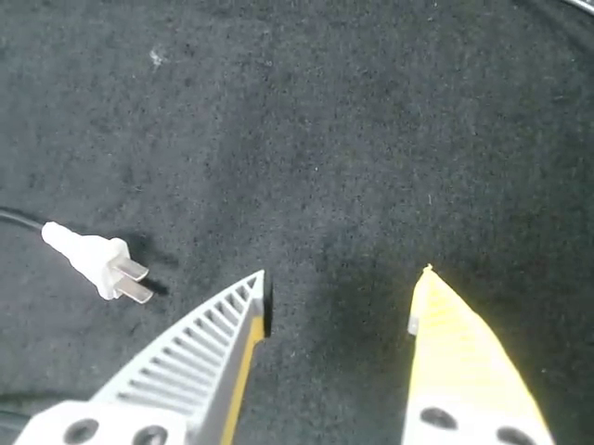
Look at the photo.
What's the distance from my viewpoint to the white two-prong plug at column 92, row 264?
Around 15.8 centimeters.
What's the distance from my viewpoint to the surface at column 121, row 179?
Around 17.5 centimeters.
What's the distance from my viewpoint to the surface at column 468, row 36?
Around 16.9 centimeters.
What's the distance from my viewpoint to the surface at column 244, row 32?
Around 17.8 centimeters.
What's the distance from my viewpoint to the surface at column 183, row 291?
Around 16.7 centimeters.
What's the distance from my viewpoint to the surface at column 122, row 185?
Around 17.4 centimeters.
